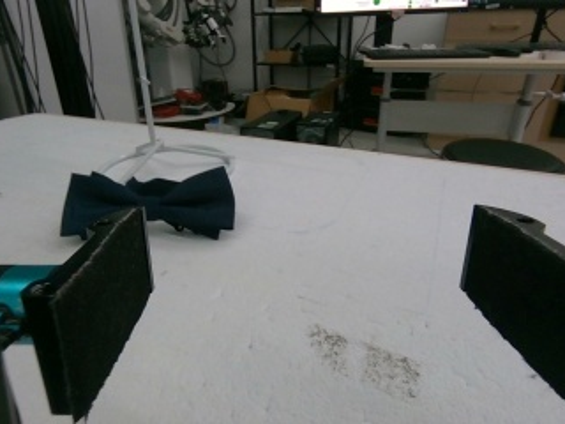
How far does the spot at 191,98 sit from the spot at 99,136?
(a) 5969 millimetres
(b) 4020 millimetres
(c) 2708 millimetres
(c)
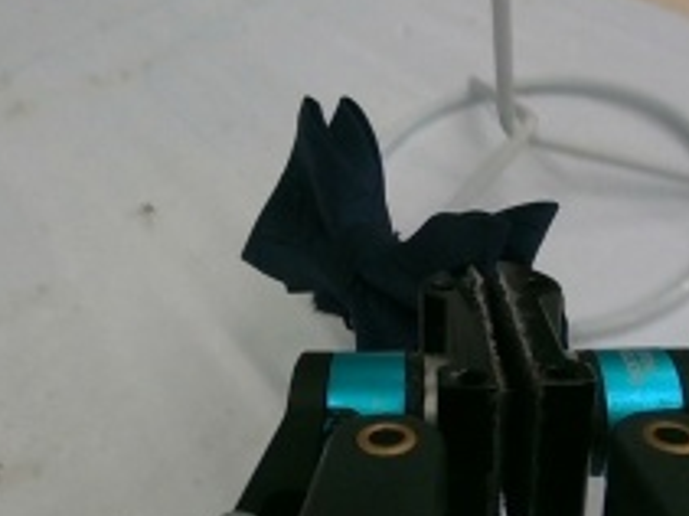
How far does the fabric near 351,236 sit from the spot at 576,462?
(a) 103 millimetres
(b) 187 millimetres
(a)
